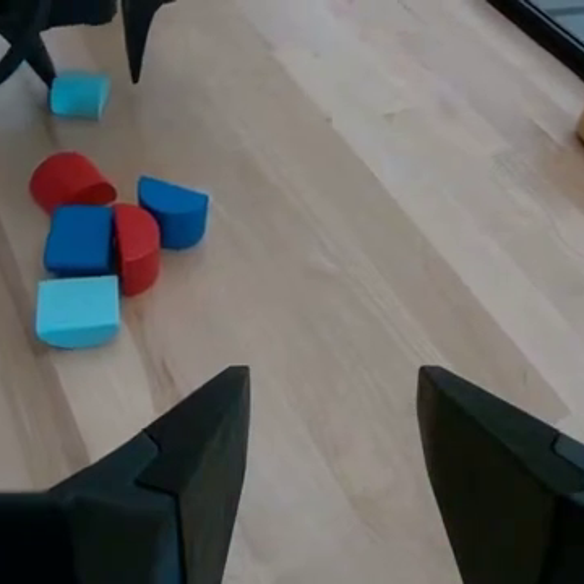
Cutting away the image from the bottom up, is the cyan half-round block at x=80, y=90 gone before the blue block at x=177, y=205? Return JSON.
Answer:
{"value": "no"}
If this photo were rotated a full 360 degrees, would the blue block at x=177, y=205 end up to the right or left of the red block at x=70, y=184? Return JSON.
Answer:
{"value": "right"}
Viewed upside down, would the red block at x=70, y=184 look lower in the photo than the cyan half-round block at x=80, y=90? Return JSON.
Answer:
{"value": "no"}
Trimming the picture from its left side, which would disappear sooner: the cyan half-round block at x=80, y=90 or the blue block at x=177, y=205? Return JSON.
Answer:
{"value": "the cyan half-round block"}
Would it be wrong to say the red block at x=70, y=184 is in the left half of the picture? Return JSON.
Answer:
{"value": "no"}
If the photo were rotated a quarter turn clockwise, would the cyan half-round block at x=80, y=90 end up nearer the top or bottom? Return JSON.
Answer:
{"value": "top"}
